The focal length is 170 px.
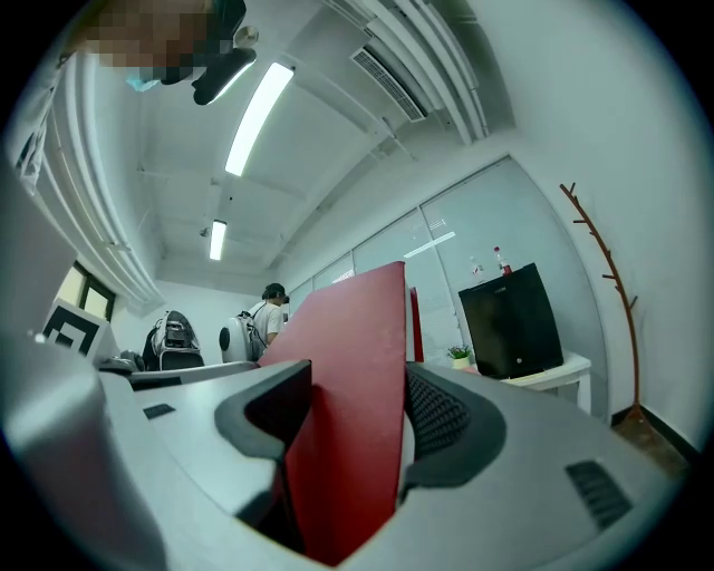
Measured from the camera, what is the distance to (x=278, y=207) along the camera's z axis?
2740 mm

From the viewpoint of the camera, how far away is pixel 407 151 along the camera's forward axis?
1.655 meters

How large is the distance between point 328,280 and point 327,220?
117.4 cm

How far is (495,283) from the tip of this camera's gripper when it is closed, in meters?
0.876

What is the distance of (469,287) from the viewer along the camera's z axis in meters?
1.225

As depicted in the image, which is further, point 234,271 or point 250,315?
point 234,271

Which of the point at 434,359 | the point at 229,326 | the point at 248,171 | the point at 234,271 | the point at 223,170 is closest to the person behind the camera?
the point at 229,326

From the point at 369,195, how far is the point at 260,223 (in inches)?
88.33

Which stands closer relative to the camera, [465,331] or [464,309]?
[464,309]

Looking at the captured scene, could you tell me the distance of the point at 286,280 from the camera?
397.6cm

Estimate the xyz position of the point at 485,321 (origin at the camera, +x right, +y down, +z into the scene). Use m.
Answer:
(0.610, 0.200, 0.683)

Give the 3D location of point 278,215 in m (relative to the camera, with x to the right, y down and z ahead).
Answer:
(-1.552, -1.240, 2.920)

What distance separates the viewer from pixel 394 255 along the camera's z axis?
1.837 meters

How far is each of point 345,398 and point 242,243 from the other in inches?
170.84

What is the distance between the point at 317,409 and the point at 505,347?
88.6 cm

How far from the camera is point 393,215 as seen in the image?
191.4 centimetres

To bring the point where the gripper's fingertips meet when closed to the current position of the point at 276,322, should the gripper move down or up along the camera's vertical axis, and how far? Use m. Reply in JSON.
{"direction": "down", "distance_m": 0.281}

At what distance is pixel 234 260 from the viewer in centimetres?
385.9

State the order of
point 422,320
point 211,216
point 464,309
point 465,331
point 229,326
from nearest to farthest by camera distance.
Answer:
point 464,309 → point 229,326 → point 465,331 → point 422,320 → point 211,216

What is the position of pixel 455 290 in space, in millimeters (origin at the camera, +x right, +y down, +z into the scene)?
(817, 87, 1303)

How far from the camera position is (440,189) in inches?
59.46

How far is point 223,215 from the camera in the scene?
2.441 metres

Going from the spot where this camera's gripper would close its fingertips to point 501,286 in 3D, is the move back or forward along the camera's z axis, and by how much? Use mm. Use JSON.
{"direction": "forward", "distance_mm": 547}

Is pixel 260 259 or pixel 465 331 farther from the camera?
pixel 260 259

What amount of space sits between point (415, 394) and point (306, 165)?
2.758 m

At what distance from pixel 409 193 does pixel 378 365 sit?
207.6 cm

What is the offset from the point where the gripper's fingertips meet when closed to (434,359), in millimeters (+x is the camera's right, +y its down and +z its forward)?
(665, 643, 1206)
